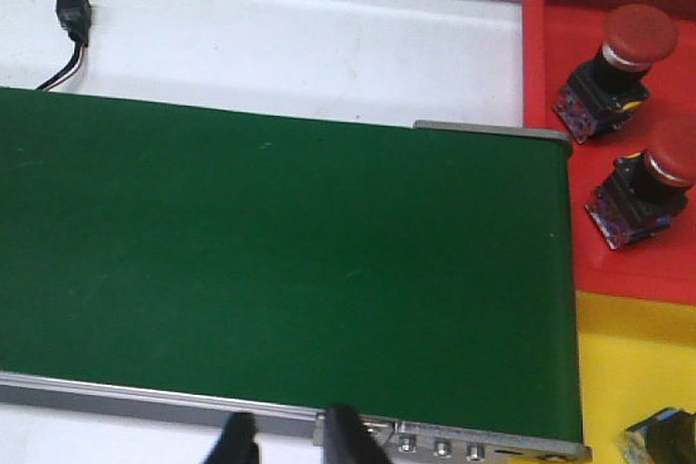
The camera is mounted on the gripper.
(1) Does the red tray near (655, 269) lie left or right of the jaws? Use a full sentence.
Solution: From the hand's current position, the red tray near (655, 269) is to the right.
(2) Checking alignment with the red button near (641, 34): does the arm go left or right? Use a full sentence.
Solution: In the photo, the red button near (641, 34) is found to the right of the gripper.
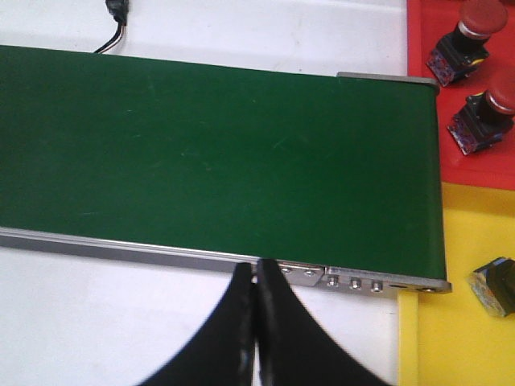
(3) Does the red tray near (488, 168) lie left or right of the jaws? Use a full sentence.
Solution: From the hand's current position, the red tray near (488, 168) is to the right.
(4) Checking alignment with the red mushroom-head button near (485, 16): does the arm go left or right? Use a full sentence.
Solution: In the photo, the red mushroom-head button near (485, 16) is found to the right of the gripper.
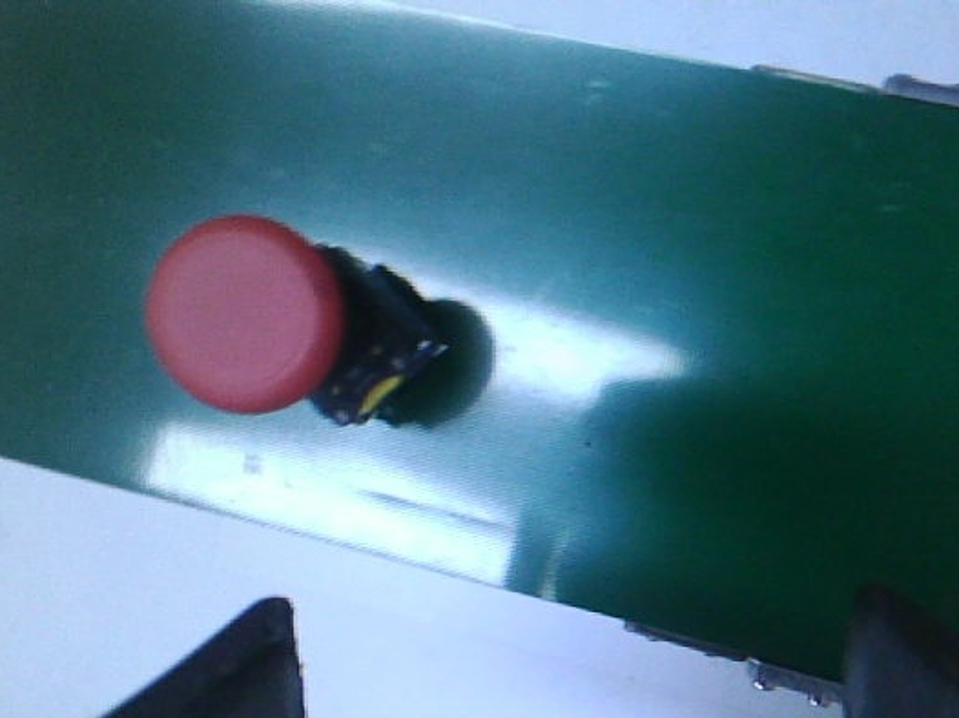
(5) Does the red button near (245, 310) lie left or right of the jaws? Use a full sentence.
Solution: From the hand's current position, the red button near (245, 310) is to the left.
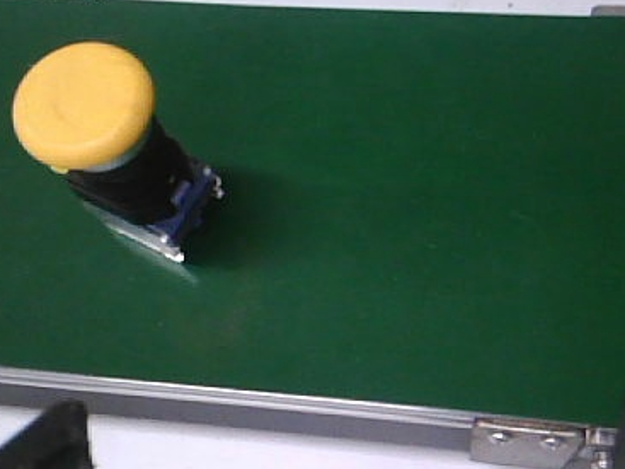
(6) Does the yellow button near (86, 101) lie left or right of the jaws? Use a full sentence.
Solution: From the hand's current position, the yellow button near (86, 101) is to the left.
